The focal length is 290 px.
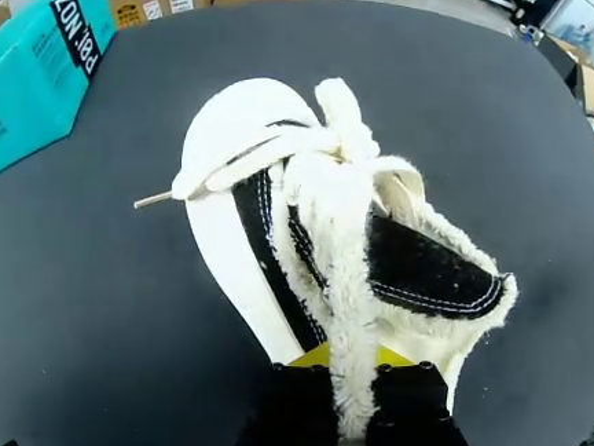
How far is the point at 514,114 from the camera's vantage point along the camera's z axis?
0.941 feet

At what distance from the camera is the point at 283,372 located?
3.51 inches

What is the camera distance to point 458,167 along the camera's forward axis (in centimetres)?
24.9

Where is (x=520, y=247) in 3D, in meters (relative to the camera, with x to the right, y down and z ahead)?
(0.214, 0.023, 0.220)

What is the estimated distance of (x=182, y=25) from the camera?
329 mm

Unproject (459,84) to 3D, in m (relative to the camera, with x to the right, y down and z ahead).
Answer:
(0.197, -0.180, 0.296)

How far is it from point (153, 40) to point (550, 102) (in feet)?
2.053

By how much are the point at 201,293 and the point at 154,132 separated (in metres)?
0.164

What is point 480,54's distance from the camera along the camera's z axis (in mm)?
335

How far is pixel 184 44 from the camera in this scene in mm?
308

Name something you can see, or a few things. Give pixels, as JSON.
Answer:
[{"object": "teal box", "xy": [7, 88]}, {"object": "shoe", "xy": [323, 226]}]

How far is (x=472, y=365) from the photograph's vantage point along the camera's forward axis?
0.183m

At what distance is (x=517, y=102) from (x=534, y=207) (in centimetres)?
17.8

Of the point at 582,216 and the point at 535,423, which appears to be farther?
the point at 582,216

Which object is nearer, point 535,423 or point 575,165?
point 535,423

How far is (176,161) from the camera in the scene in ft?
0.796

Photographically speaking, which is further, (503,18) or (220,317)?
(503,18)

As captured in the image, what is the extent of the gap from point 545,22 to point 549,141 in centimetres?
368.4
